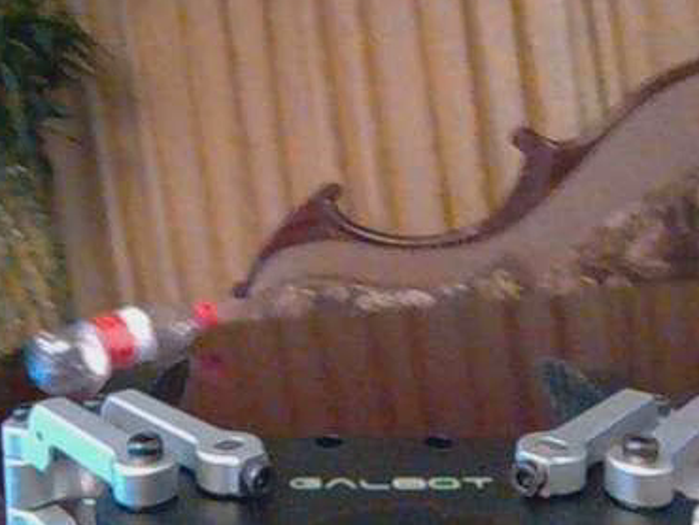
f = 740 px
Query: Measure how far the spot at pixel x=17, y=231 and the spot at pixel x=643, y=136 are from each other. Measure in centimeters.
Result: 181.0 centimeters.
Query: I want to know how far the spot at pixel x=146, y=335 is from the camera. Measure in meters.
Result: 0.805 meters.
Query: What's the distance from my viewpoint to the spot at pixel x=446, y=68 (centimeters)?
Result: 247.3 centimeters.
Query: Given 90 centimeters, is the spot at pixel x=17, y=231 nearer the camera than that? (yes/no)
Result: No.
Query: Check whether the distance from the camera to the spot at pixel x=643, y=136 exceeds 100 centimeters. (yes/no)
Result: Yes.
